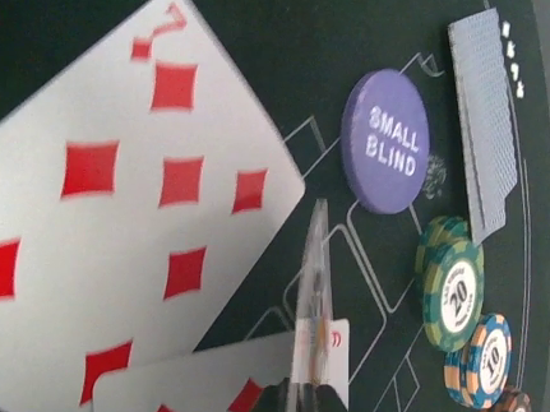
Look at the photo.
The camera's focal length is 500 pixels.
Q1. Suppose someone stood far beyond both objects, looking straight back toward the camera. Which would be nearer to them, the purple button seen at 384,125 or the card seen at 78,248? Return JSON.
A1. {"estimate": "the purple button"}

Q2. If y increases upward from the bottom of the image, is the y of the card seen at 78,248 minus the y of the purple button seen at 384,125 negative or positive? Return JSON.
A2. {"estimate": "negative"}

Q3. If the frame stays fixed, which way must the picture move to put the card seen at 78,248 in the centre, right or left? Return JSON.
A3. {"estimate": "right"}

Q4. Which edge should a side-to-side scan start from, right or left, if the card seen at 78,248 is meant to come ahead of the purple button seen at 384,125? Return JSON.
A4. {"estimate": "left"}

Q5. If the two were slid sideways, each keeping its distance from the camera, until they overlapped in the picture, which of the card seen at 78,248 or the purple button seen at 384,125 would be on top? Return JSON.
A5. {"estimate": "the card"}

